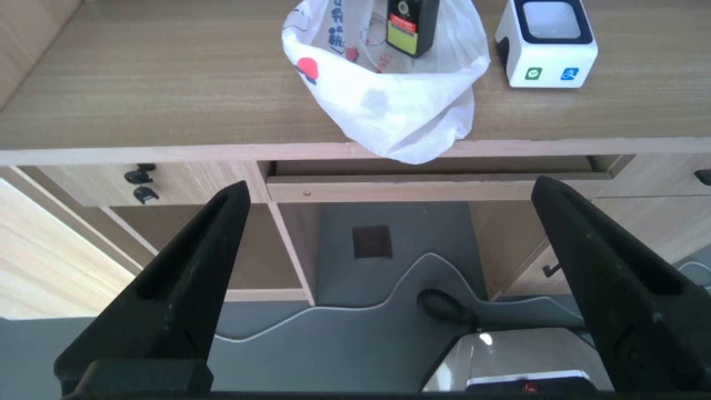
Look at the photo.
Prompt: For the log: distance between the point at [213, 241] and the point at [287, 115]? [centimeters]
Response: 37.4 cm

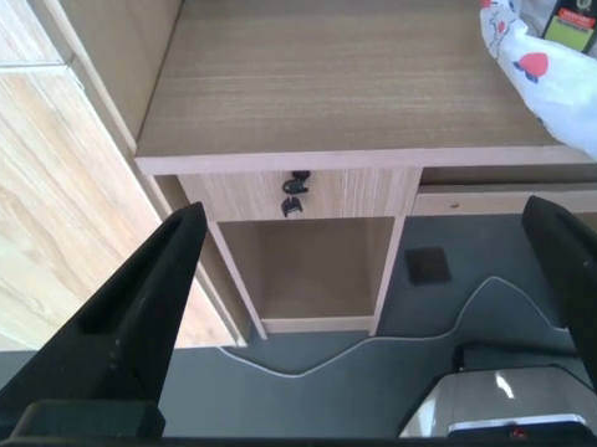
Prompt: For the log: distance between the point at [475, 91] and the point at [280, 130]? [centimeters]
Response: 23.9 cm

